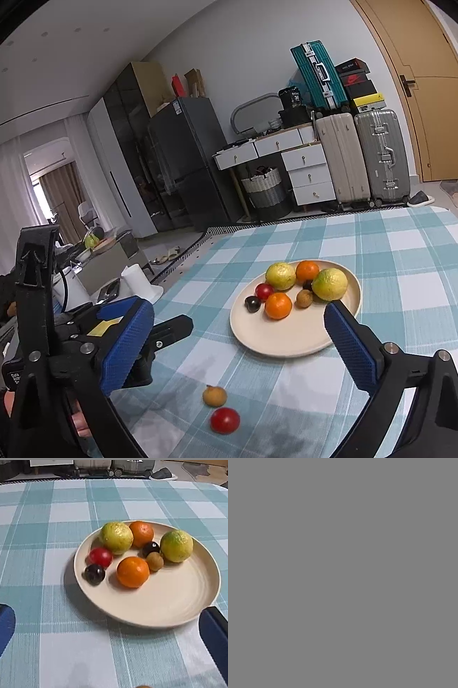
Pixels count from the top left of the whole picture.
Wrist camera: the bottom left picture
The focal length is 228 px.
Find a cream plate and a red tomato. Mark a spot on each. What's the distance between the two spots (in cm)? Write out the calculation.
Cream plate: at (171, 602), depth ≈ 27.3 cm
Red tomato: at (100, 557), depth ≈ 30.0 cm
Gap across the image ≈ 10.7 cm
Depth gap = 30.0 - 27.3 = 2.7 cm
Straight-line distance = √(gap across the image² + depth gap²) = √(10.7² + 2.7²) = 11.0 cm
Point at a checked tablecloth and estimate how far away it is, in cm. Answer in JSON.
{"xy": [46, 540], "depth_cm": 36.6}
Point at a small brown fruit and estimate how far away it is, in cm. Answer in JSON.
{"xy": [155, 561], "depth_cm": 30.3}
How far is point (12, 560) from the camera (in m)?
0.323
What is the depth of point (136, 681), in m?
0.194
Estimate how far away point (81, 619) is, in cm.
25.3
